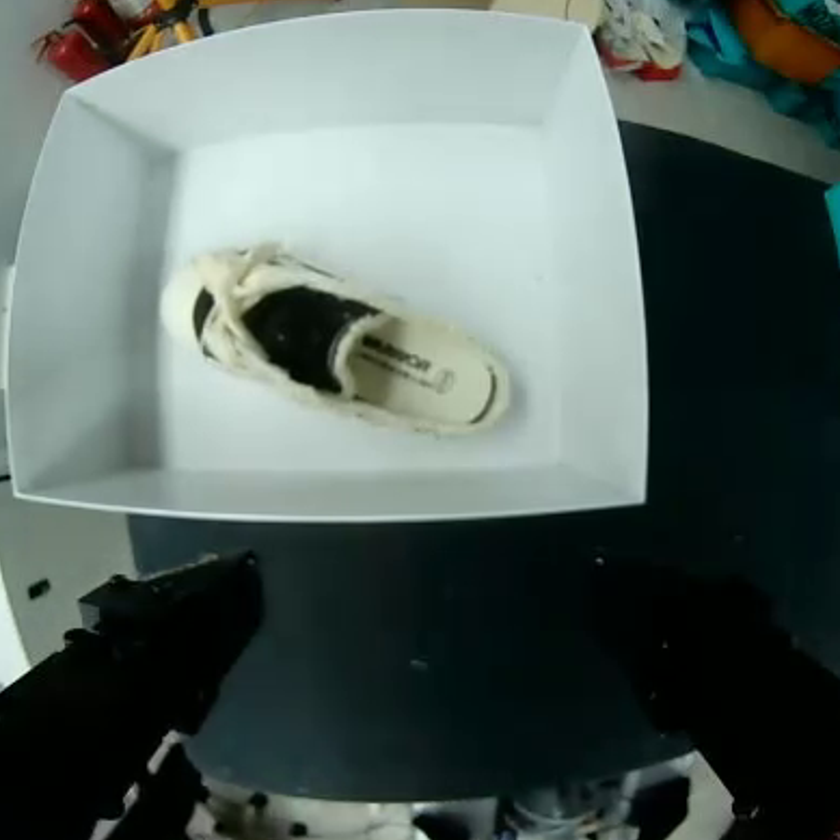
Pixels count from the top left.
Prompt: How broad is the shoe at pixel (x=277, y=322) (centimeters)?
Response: 7.7 cm

